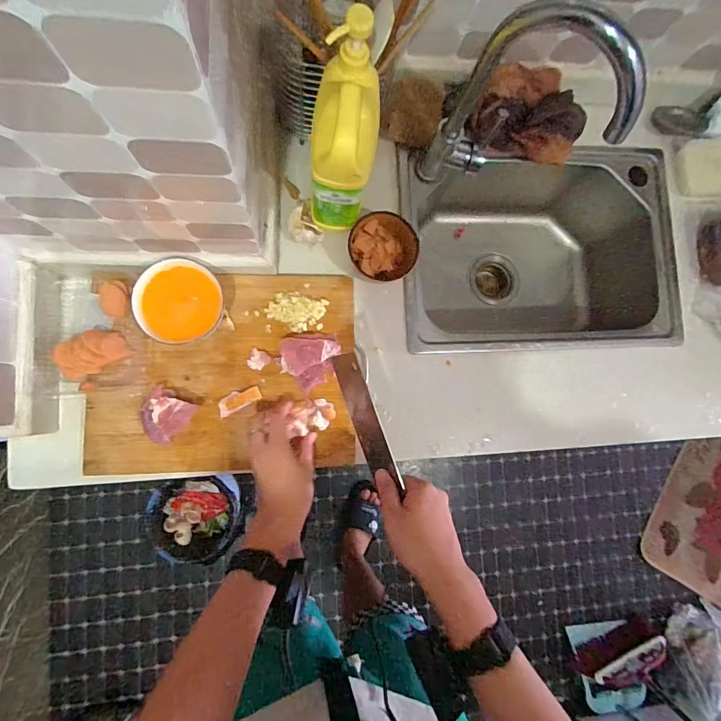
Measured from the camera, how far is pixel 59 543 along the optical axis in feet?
3.984

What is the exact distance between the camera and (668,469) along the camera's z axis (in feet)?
4.904

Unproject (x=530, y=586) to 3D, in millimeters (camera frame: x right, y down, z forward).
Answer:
(578, 767, 1391)

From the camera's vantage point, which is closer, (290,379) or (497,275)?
(290,379)

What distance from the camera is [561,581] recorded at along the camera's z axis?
141.1cm

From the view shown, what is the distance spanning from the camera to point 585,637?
4.504ft

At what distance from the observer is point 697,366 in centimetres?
70.1

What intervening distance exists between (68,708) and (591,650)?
1.607 meters

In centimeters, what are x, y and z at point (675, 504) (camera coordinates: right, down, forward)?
(114.2, 52.2, 148.3)

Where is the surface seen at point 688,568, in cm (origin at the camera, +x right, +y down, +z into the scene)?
(117.2, 74.5, 146.4)

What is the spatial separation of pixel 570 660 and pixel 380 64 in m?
1.717

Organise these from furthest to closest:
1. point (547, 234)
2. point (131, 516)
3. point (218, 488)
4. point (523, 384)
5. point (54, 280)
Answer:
point (131, 516)
point (218, 488)
point (547, 234)
point (523, 384)
point (54, 280)

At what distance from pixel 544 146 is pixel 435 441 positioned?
48.2 centimetres

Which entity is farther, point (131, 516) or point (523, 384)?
point (131, 516)

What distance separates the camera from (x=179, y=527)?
110.9 centimetres

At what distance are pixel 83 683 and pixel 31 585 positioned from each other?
0.317 m

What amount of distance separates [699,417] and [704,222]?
0.328 m

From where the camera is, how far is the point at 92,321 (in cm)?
57.3

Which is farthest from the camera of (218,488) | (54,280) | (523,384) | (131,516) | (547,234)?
(131,516)

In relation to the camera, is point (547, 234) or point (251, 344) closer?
point (251, 344)

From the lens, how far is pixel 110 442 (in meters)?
0.554

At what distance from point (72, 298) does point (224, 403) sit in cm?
26.2

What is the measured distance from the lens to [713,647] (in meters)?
1.306
